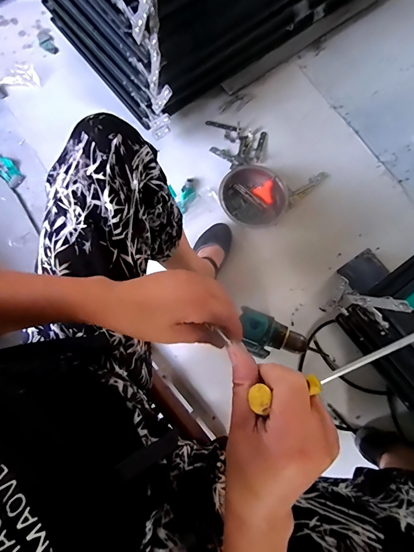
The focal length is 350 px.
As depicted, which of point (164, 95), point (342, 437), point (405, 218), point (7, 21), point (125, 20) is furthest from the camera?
point (7, 21)

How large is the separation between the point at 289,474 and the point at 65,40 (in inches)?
52.18

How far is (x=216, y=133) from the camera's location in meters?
1.026

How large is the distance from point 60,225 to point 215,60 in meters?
0.661

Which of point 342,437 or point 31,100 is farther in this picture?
point 31,100

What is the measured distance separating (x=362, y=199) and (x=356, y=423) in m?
0.601

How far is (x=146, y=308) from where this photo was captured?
33.0 centimetres

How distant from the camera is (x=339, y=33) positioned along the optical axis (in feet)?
3.671

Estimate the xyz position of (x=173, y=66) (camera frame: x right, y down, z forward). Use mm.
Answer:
(-76, -468, 779)

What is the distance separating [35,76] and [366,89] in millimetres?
1017

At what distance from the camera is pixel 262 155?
1.011 metres

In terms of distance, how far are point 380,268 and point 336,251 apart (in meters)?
0.140

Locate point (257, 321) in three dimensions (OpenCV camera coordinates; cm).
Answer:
(9.0, 8.0, 61.5)

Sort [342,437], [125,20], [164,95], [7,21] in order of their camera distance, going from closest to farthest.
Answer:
1. [125,20]
2. [164,95]
3. [342,437]
4. [7,21]

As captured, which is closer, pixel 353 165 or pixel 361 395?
pixel 361 395

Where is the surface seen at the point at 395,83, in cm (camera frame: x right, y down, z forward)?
(59.6, -61.0, 110.3)

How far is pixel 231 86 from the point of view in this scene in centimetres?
103.0

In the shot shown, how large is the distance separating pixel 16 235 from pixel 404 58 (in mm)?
1301

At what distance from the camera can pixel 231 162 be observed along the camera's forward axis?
3.274 ft

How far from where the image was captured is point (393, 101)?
43.03 inches

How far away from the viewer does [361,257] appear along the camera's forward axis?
2.809ft

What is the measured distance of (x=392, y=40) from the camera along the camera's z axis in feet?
3.707
